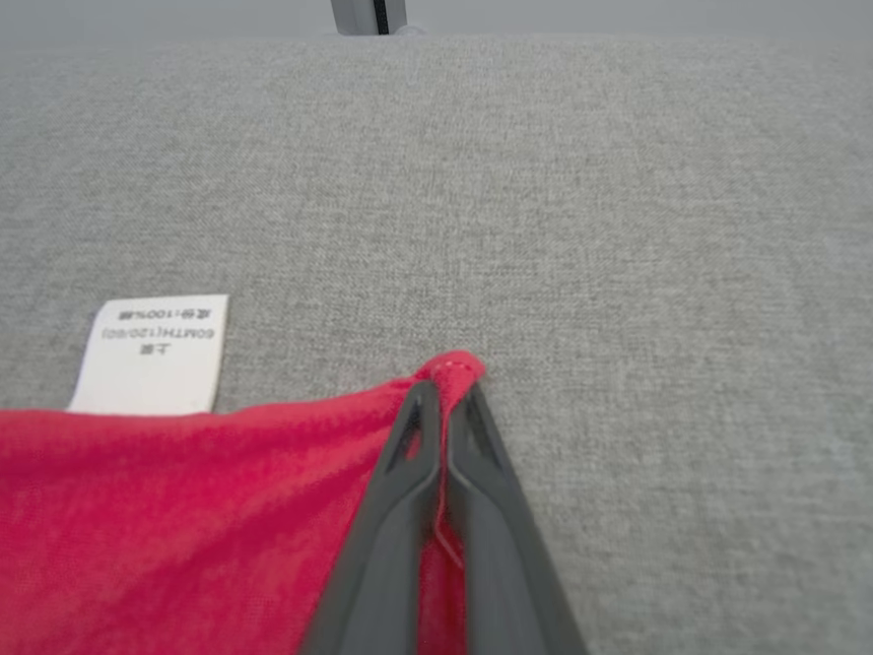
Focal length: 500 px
The white care label seen at (x=149, y=371) and the garment seen at (x=23, y=540) are 3.5 centimeters apart.
The breadth of the white care label seen at (x=149, y=371) is about 2.9 centimeters.
The distance from the camera to the white care label seen at (x=149, y=371) comes out to 10.0 centimeters.
The photo places the garment seen at (x=23, y=540) at a depth of 8.2 centimeters.
